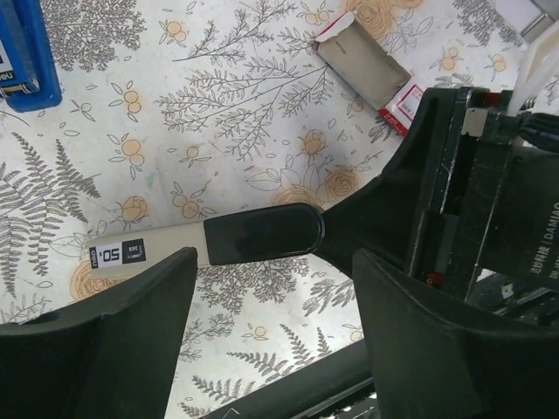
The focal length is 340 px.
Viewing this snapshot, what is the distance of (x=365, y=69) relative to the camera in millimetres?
268

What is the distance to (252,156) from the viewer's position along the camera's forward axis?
253 mm

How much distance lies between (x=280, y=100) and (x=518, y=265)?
190mm

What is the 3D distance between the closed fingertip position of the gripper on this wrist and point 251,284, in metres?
0.106

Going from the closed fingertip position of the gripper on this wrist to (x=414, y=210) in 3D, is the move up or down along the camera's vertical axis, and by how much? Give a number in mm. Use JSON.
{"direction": "up", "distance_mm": 20}

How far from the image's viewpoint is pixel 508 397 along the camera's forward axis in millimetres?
55

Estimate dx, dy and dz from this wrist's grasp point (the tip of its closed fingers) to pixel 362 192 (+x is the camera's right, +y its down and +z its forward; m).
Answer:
(0.045, -0.030, 0.023)

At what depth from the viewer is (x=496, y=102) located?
12.6 centimetres

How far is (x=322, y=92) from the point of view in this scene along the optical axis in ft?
0.862

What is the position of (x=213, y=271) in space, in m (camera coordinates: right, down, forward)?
(-0.049, 0.042, 0.245)

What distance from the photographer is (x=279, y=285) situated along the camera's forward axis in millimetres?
252

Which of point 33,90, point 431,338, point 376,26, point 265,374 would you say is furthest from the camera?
point 376,26

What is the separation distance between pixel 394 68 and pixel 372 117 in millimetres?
44

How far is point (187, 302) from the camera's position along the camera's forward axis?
5.50 inches

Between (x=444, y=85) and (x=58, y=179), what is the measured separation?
0.996 ft

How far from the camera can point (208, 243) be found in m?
0.194

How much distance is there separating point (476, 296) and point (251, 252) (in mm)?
211

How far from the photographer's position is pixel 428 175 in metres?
0.137

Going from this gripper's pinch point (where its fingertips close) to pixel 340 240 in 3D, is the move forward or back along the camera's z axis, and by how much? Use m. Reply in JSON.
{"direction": "forward", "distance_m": 0.040}

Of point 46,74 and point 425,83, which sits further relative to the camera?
point 425,83

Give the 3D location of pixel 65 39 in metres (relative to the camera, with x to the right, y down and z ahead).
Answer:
(-0.152, -0.124, 0.238)

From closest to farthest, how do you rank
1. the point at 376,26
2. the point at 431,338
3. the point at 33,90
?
the point at 431,338
the point at 33,90
the point at 376,26

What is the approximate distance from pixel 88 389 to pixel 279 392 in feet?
0.684

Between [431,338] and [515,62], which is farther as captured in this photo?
[515,62]

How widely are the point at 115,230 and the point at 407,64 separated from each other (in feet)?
0.849

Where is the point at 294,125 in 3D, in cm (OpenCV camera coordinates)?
(1.0, -6.8, 25.9)
